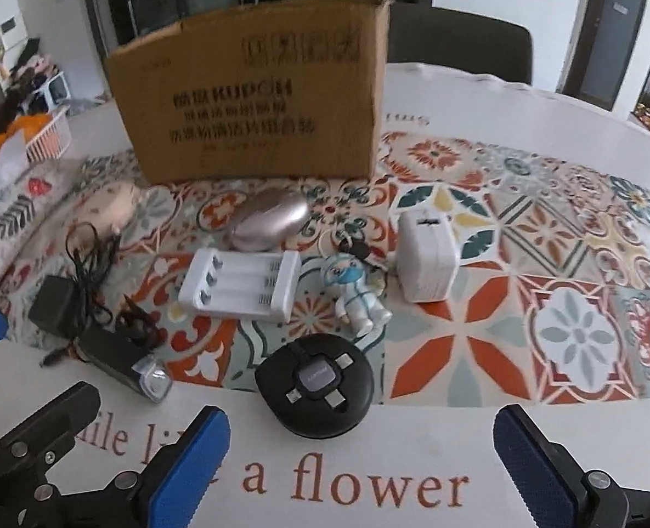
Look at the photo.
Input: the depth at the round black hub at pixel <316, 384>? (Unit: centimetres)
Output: 14.9 cm
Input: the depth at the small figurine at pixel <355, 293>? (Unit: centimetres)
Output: 19.1 cm
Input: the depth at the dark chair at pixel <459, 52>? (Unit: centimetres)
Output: 62.0 cm
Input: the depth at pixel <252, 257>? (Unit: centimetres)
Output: 22.7 cm
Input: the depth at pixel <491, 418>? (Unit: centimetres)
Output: 15.3 cm
